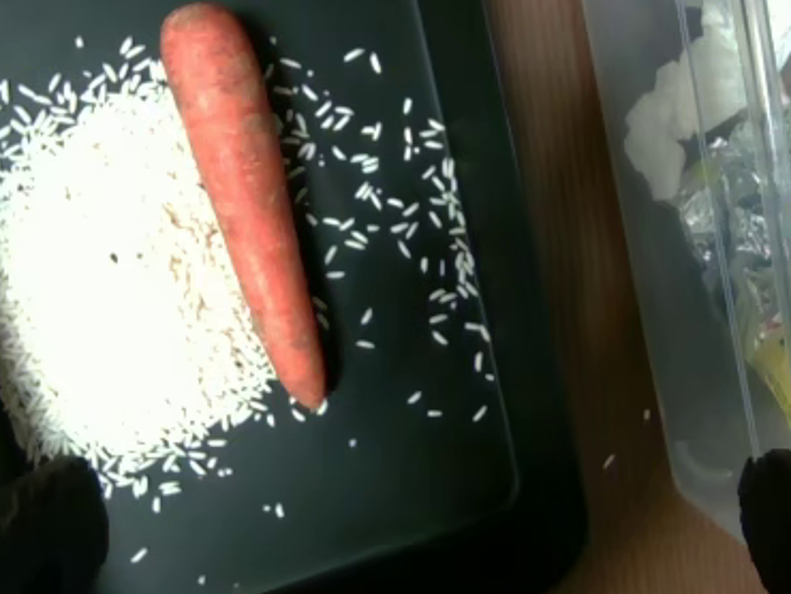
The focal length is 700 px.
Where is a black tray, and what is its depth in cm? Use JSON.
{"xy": [428, 533], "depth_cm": 26.7}
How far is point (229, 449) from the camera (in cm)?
24.6
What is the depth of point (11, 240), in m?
0.22
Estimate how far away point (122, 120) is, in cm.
23.0
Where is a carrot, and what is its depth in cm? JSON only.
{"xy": [206, 45], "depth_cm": 21.5}
